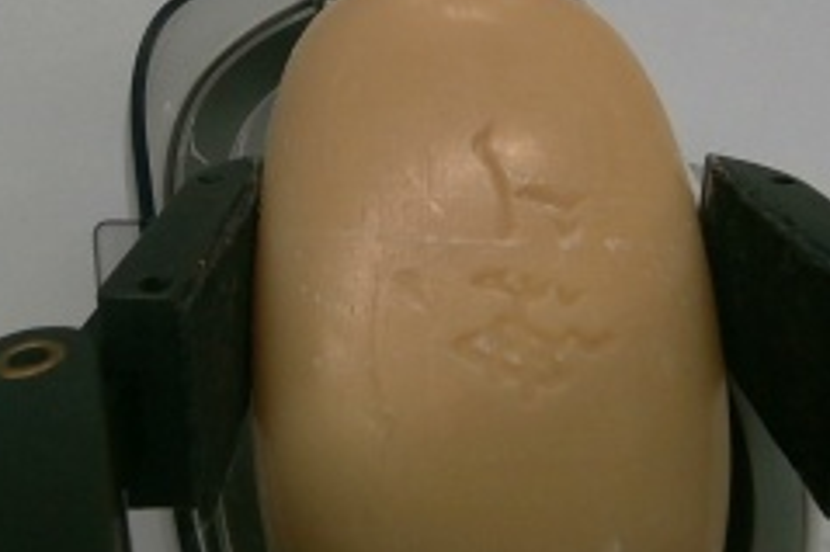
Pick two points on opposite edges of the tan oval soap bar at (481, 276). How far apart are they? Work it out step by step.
True size: about 5.2 cm
Edge pixels: (258, 276), (706, 276)
Size in pixels = 706 - 258 = 448 px
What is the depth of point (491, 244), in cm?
8.3
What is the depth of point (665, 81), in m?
0.19
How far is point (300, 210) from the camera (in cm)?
8.7
